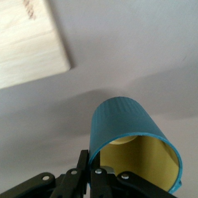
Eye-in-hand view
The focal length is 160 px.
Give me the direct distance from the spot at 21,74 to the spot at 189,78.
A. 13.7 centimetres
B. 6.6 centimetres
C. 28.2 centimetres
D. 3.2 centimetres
C.
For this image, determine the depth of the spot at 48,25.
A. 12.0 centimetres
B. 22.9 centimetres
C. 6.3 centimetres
B.
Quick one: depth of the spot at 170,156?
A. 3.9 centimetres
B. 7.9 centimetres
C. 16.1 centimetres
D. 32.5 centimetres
C.
